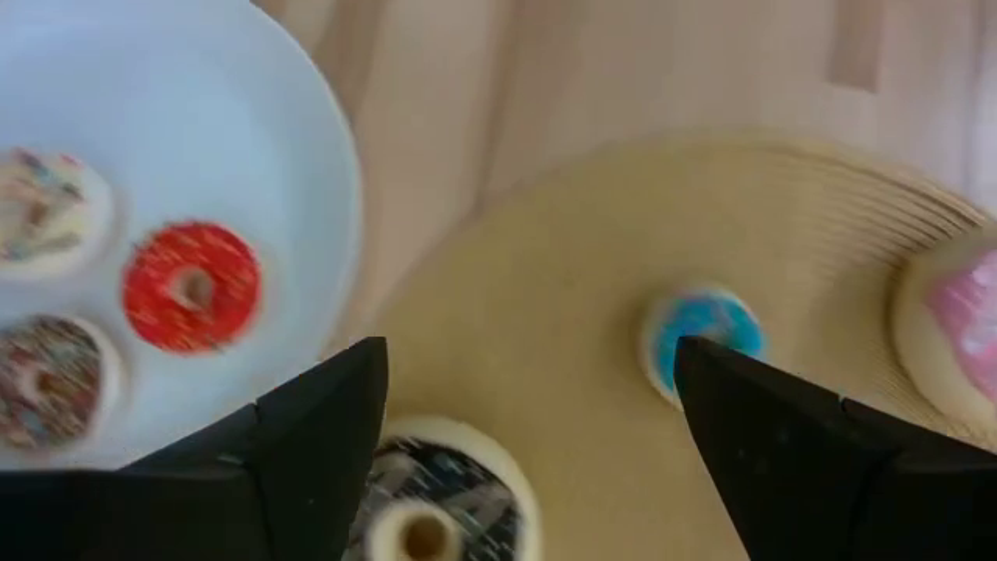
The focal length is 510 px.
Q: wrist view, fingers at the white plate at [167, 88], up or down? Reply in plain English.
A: Move up in the image.
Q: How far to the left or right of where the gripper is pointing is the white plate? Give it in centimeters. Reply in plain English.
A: 14.5 cm to the left or so.
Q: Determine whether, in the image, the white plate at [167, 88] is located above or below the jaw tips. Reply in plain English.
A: In the image, the white plate at [167, 88] is above the jaw tips.
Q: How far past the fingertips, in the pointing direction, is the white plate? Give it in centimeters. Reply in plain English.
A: Approx. 12.3 cm.
